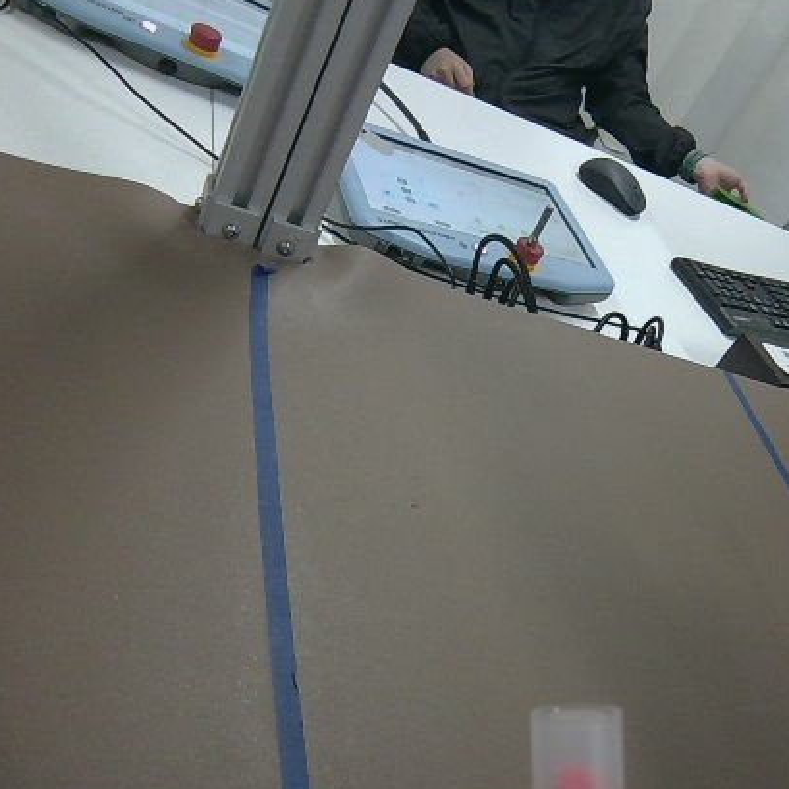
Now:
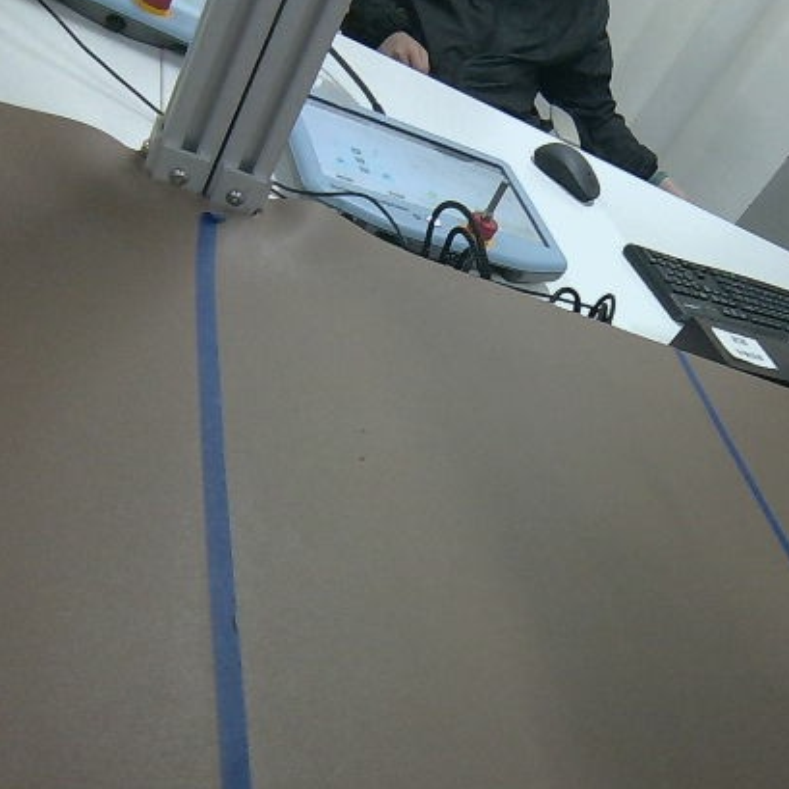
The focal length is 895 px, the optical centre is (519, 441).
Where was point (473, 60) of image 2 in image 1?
[516, 74]
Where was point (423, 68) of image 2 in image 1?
[466, 86]
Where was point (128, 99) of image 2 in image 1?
[183, 143]
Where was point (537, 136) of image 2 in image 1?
[581, 150]
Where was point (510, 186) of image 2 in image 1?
[555, 207]
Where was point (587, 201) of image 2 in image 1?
[633, 215]
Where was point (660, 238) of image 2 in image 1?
[708, 249]
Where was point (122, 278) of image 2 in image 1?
[180, 336]
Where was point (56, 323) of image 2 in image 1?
[119, 385]
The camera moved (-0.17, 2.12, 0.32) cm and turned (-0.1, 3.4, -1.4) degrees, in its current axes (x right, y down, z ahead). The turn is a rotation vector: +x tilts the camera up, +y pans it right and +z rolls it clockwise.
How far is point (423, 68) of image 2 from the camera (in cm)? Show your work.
Match in image 1: (466, 86)
Lens distortion: small
With the camera's turn undone = (466, 86) rotated by (0.1, -3.4, 1.4) degrees = (421, 81)
Shift in y = 81 - 68 = 13 px
Pixels from centre = 81 - 441 = -360 px
Depth = (focal length * move down - pixels from centre * move ahead) / shift = (895 * 2.12 - (-360) * 0.32) / 13 = (1897.4 - (-115.2)) / 13 = 2012.6 / 13 = 154.8 cm
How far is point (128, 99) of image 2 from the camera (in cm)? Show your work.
Match in image 1: (183, 143)
Lens distortion: small
With the camera's turn undone = (183, 143) rotated by (0.1, -3.4, 1.4) degrees = (128, 125)
Shift in y = 125 - 99 = 26 px
Pixels from centre = 125 - 441 = -316 px
Depth = (focal length * move down - pixels from centre * move ahead) / shift = (895 * 2.12 - (-316) * 0.32) / 26 = (1897.4 - (-101.12)) / 26 = 1998.52 / 26 = 76.9 cm
